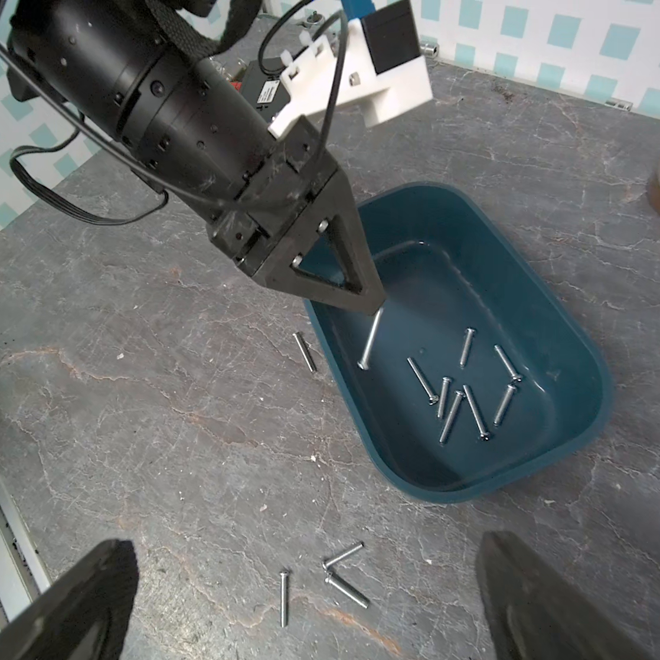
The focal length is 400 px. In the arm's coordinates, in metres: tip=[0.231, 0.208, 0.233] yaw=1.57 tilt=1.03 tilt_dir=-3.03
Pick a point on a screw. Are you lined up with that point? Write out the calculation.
Screw: at (474, 407)
Going straight down, the gripper lands at: (367, 594)
Offset right in the image: about 0.095 m
Offset up in the image: about 0.123 m
Image right, in the arm's axes = (cos(yaw), sin(yaw)) = (cos(1.57), sin(1.57)) = (0.001, 1.000)
Image up, in the arm's axes = (-sin(yaw), cos(yaw)) = (-1.000, 0.001)
Move = offset right * image right + offset up * image up = 0.095 * (0.001, 1.000) + 0.123 * (-1.000, 0.001) = (-0.123, 0.095) m
New position = tip + move = (0.231, 0.208) + (-0.123, 0.095) = (0.108, 0.303) m
Length of the move = sqrt((-0.123)^2 + 0.095^2) = 0.155 m
Lined up (within 0.02 m)? 0.155 >= 0.02, so no
